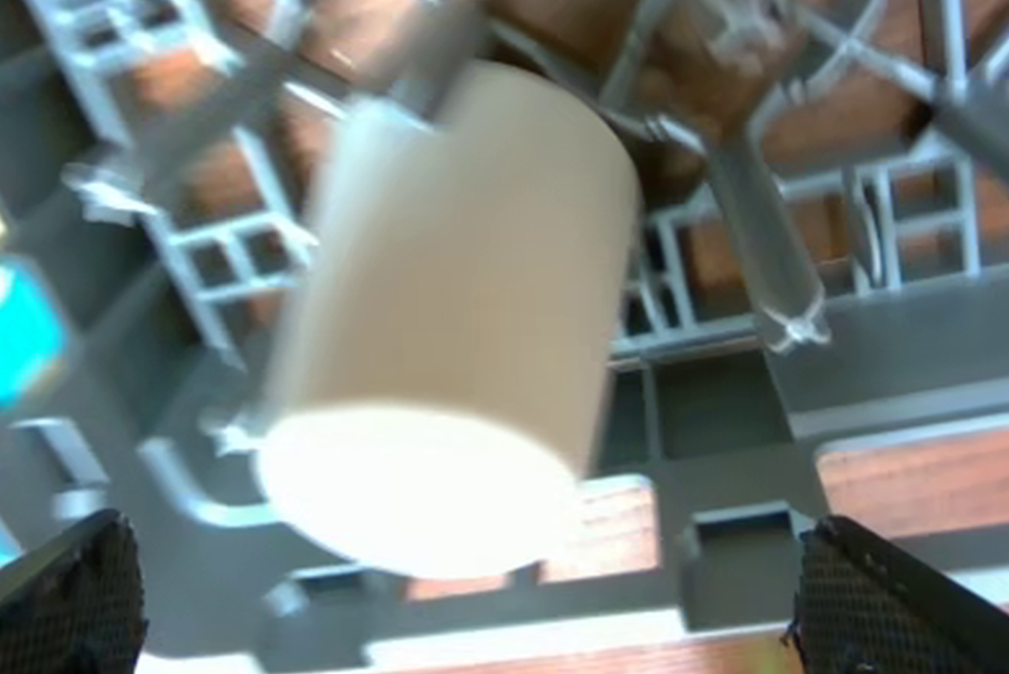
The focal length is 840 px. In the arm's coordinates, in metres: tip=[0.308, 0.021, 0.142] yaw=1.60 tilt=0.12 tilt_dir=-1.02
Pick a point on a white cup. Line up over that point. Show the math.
White cup: pixel (455, 308)
Where the gripper would land: (502, 304)
Offset right in the picture ≈ -0.008 m
Offset up in the picture ≈ -0.001 m
Picture right, in the arm's axes = (cos(yaw), sin(yaw)) = (cos(1.60), sin(1.60)) = (-0.029, 1.000)
Picture up, in the arm's axes = (-sin(yaw), cos(yaw)) = (-1.000, -0.029)
Move = offset right × picture right + offset up × picture up = -0.008 × (-0.029, 1.000) + (-0.001) × (-1.000, -0.029) = (0.001, -0.008) m
New position = tip + move = (0.308, 0.021) + (0.001, -0.008) = (0.309, 0.013) m
Distance to move = √(0.001² + (-0.008)²) = 0.008 m
Lined up before the move (within 0.02 m)? 0.008 < 0.02, so yes
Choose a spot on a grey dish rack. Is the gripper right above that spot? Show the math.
Grey dish rack: pixel (889, 349)
Where the gripper would land: (502, 304)
Offset right in the picture ≈ 0.091 m
Offset up in the picture ≈ -0.042 m
Picture right, in the arm's axes = (cos(yaw), sin(yaw)) = (cos(1.60), sin(1.60)) = (-0.029, 1.000)
Picture up, in the arm's axes = (-sin(yaw), cos(yaw)) = (-1.000, -0.029)
Move = offset right × picture right + offset up × picture up = 0.091 × (-0.029, 1.000) + (-0.042) × (-1.000, -0.029) = (0.039, 0.092) m
New position = tip + move = (0.308, 0.021) + (0.039, 0.092) = (0.347, 0.113) m
Distance to move = √(0.039² + 0.092²) = 0.100 m
Lined up (within 0.02 m)? 0.100 ≥ 0.02, so no
